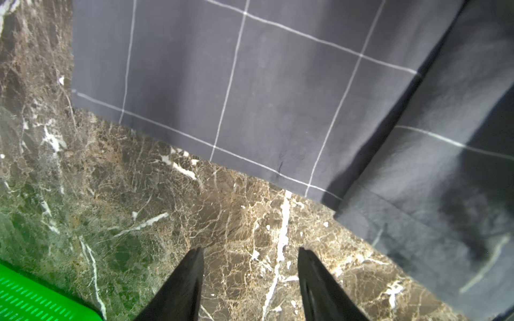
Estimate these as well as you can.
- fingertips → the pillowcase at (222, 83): 0.12 meters
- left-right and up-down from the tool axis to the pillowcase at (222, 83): 0.02 meters left; 0.07 meters up
